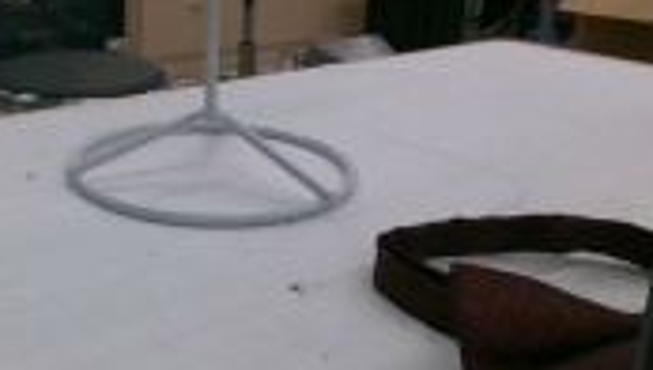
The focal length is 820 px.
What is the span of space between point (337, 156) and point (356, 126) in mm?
70

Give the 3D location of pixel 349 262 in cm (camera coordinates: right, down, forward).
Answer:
(0.7, 2.9, 31.7)

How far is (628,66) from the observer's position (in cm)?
70.3

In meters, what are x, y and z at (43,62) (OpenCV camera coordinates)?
(-0.500, -0.219, 1.390)

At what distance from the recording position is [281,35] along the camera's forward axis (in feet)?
11.24

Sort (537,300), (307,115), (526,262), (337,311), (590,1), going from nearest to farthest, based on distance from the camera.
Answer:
(537,300) < (337,311) < (526,262) < (307,115) < (590,1)

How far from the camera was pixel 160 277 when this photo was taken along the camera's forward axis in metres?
0.29

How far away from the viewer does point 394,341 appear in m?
0.27

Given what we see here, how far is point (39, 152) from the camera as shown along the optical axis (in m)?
0.40

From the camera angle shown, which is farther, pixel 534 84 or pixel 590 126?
pixel 534 84

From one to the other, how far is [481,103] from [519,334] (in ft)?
1.13

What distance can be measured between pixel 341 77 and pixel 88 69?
884 millimetres

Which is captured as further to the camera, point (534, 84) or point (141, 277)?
point (534, 84)

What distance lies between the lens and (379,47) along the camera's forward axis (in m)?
2.62

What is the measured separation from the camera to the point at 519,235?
32.8 centimetres

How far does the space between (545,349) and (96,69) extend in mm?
1254

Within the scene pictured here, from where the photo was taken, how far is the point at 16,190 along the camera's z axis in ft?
1.16
